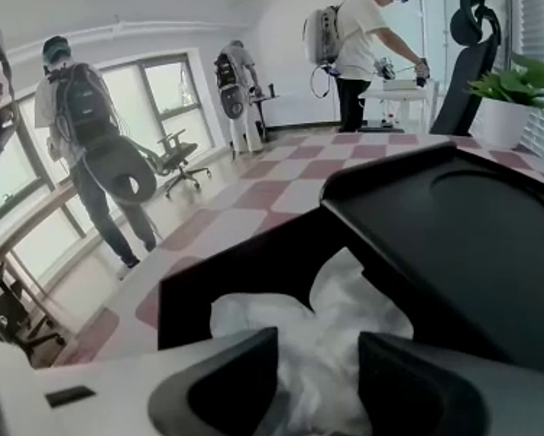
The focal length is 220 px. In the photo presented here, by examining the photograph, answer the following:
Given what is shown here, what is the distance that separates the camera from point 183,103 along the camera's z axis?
3530mm

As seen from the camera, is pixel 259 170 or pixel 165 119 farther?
pixel 165 119

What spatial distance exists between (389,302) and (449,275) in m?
0.037

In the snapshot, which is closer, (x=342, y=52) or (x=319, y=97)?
(x=342, y=52)

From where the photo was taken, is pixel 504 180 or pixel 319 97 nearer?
pixel 504 180

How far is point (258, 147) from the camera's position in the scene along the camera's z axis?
3.468 m

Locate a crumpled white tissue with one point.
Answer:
(321, 348)

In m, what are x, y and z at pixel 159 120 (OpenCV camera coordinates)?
(-1.755, -1.471, 3.192)

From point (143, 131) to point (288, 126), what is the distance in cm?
261.7

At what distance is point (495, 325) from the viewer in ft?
0.149

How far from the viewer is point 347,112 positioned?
1595 mm

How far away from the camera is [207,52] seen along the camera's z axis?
129.70 inches

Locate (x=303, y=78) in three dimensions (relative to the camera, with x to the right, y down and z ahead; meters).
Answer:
(0.463, -2.490, 3.560)

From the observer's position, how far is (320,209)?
5.56 inches

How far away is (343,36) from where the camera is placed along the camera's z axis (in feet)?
4.093

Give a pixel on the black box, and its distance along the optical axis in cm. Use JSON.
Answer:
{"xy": [196, 286], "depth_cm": 13.8}

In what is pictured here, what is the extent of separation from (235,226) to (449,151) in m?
0.246

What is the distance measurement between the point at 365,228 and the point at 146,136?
3.743 m

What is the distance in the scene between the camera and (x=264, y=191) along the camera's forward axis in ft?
1.116
